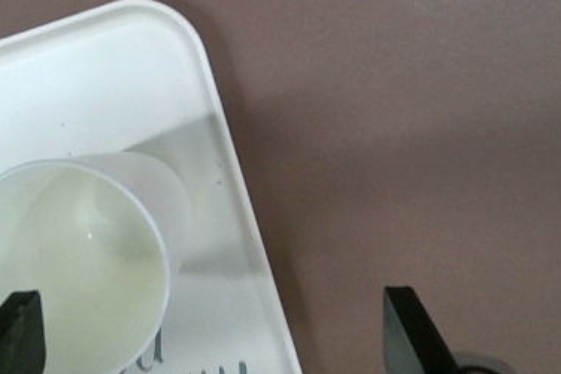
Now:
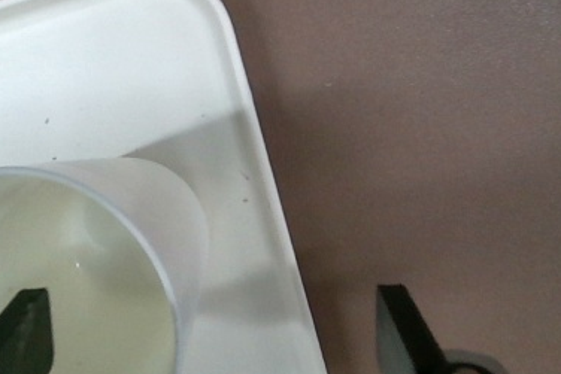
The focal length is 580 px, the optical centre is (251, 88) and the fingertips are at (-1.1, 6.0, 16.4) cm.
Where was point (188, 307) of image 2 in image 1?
[175, 266]
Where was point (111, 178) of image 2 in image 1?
[115, 167]
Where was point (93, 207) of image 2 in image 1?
[102, 190]
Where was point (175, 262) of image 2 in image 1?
[167, 231]
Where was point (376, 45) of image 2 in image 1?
[317, 60]
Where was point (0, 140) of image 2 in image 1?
[27, 141]
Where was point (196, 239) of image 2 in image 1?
[180, 212]
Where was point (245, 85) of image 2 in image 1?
[216, 94]
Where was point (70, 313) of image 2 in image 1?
[86, 272]
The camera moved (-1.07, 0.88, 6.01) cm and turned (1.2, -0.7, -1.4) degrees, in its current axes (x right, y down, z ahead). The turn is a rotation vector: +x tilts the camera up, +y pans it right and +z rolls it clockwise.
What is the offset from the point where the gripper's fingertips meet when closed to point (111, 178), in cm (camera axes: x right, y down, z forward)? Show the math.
Match in image 1: (115, 167)
Lens distortion: small
Without the rotation = (115, 167) rotated by (-1.2, 0.7, 1.4) degrees = (120, 176)
Disparity in x = 120 - 111 = 9 px, too small to triangulate
Depth by eye ~ 16.2 cm
Right of the camera = (x - centre x) * depth / focal length = (111 - 251) * 16.2 / 580 = -3.9 cm
Down from the camera = (y - centre y) * depth / focal length = (178 - 88) * 16.2 / 580 = 2.5 cm
Offset = (right, down, depth) - fingertips = (-3.9, 2.5, 16.2) - (-1.1, 6.0, 16.4) = (-2.8, -3.5, -0.2) cm
Would closing now pinch that exact spot? no
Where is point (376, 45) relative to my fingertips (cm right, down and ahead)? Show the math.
Match in image 1: (317, 60)
Lens distortion: small
Without the rotation = (317, 60) rotated by (-1.2, 0.7, 1.4) degrees = (325, 74)
Disparity in x = 325 - 376 = -51 px
Pixels from centre = 325 - 251 = 74 px
Depth = (focal length * move right - pixels from centre * move ahead) / disparity = (580 * (-1.07) - 74 * 6.01) / (-51) = (-620.6 - 444.74) / (-51) = -1065.34 / (-51) = 20.9 cm
Right of the camera = (x - centre x) * depth / focal length = (376 - 251) * 20.9 / 580 = 4.5 cm
Down from the camera = (y - centre y) * depth / focal length = (45 - 88) * 20.9 / 580 = -1.5 cm
Offset = (right, down, depth) - fingertips = (4.5, -1.5, 20.9) - (-1.1, 6.0, 16.4) = (5.6, -7.5, 4.5) cm
Would closing now pinch that exact spot? no
